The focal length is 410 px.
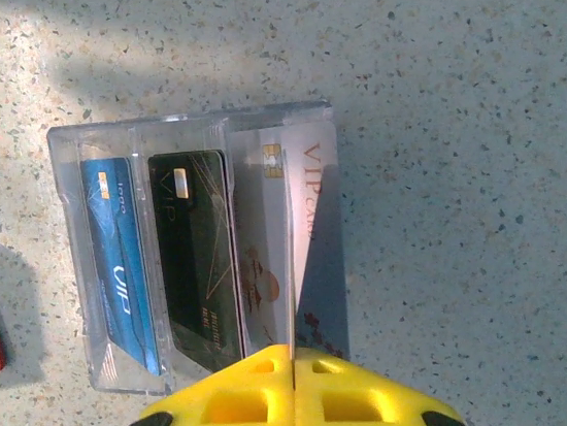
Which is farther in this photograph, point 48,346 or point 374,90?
point 48,346

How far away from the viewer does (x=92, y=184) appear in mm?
173

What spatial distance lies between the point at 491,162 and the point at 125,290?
17.0cm

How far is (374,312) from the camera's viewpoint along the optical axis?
0.20 meters

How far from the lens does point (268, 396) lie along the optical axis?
6.8 centimetres

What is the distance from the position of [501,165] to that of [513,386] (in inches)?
4.44

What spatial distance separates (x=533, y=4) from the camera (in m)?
0.17

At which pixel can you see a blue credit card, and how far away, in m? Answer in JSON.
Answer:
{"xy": [118, 244], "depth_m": 0.162}

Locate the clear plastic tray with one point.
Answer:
(71, 224)

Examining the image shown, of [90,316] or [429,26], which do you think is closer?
[429,26]

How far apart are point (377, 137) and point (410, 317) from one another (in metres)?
0.09

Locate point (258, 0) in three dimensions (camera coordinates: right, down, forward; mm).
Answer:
(-11, -92, 175)

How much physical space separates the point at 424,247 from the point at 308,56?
0.10 m

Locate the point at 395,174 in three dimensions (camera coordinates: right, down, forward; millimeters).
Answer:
(52, -18, 185)

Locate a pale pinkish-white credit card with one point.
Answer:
(313, 188)

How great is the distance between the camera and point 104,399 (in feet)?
0.69

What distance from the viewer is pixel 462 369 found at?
20.0 centimetres

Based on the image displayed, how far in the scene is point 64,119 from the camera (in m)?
0.19

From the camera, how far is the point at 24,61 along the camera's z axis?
0.18 metres

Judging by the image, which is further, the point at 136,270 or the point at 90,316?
the point at 90,316
